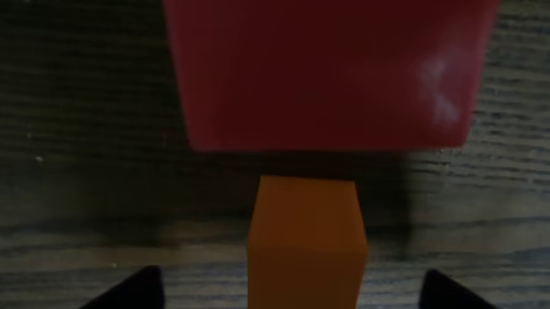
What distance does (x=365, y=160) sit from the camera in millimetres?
91

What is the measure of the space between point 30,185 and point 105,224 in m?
0.023

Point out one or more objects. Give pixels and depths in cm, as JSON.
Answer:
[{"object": "orange cube", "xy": [308, 249], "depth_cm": 7.1}, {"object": "red cube", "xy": [327, 59], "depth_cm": 5.7}]

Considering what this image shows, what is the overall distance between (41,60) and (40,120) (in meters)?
0.016

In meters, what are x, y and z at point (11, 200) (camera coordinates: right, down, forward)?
(-0.078, 0.014, 0.105)

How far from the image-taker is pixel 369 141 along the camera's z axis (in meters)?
0.062

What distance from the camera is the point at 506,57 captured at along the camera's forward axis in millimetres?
76

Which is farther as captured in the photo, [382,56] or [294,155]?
[294,155]

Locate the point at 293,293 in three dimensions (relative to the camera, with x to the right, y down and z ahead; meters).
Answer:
(0.004, 0.031, 0.077)

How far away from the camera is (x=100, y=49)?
0.271 feet

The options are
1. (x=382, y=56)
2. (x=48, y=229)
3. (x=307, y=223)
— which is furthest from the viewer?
(x=48, y=229)

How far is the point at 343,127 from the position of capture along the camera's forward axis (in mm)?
62

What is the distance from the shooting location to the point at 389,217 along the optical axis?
9.9 centimetres

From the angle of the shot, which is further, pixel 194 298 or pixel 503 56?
pixel 194 298

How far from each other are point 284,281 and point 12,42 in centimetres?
8.4

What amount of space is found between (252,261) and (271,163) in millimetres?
29

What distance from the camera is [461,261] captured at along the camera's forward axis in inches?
4.11

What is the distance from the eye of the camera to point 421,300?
90 mm
